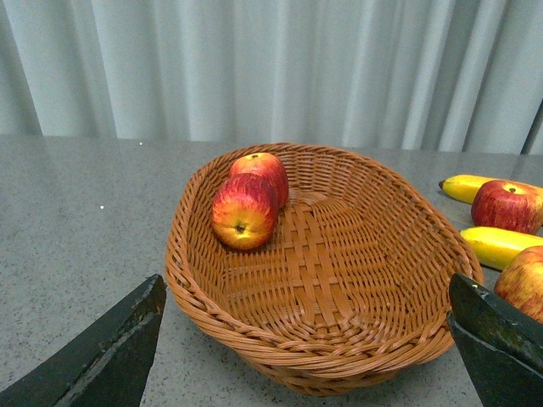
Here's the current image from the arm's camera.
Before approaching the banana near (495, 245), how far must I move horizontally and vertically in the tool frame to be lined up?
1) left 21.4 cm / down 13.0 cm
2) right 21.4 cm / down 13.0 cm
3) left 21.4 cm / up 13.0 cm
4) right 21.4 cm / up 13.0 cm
2
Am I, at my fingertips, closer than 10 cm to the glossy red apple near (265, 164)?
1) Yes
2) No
2
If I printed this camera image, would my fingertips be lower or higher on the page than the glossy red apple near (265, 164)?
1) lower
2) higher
1
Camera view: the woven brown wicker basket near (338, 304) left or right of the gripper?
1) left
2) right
2
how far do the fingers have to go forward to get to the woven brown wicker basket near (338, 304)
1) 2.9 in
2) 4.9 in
2
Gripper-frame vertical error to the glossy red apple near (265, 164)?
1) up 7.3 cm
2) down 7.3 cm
2
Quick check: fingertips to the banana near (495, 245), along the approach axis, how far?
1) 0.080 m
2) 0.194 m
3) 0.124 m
2
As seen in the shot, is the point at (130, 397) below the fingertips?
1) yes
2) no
1
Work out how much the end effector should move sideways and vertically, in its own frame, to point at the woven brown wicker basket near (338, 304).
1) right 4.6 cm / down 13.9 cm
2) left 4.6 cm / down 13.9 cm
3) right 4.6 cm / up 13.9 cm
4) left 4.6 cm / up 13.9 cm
1
